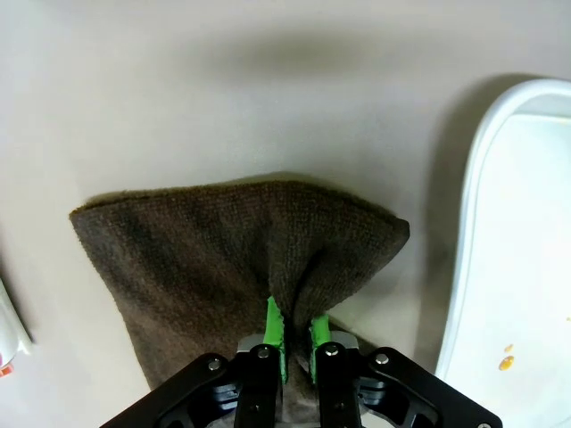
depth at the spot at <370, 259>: 13.0 centimetres
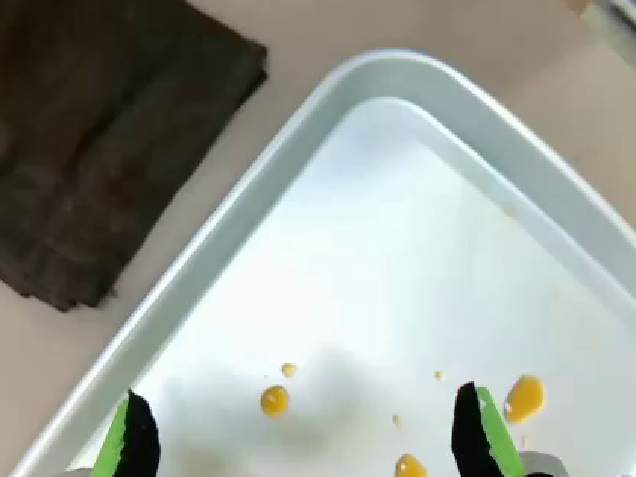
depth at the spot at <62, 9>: 24.6 centimetres
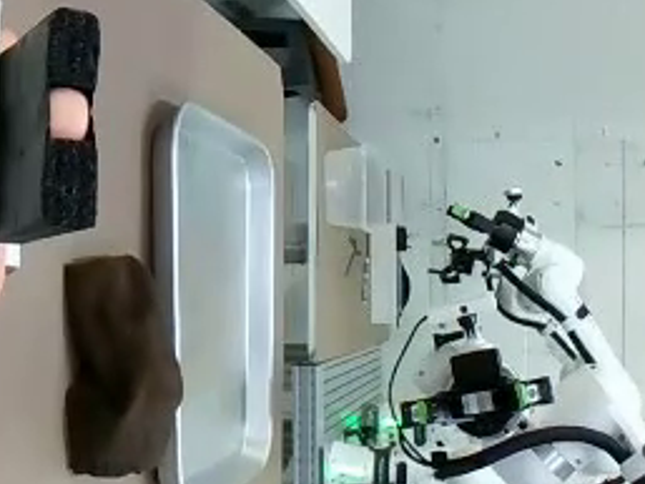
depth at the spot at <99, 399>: 60.4 centimetres
